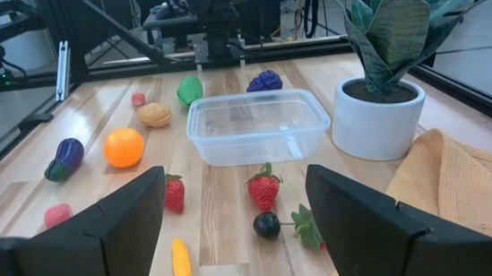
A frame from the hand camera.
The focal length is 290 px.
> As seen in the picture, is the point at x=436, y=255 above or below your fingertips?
The point at x=436, y=255 appears below the fingertips in the picture.
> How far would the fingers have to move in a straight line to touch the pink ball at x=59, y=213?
Something like 26.5 centimeters.
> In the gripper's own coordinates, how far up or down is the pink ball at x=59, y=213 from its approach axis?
It's 13.6 centimeters down.
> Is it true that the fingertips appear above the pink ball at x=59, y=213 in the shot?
Yes.
